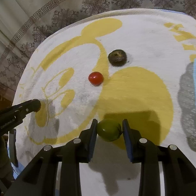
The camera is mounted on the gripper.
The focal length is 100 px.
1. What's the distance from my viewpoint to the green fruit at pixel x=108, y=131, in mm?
106 mm.
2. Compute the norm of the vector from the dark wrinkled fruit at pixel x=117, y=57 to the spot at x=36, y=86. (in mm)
276 mm.
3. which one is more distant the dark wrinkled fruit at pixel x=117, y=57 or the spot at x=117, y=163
The dark wrinkled fruit at pixel x=117, y=57.
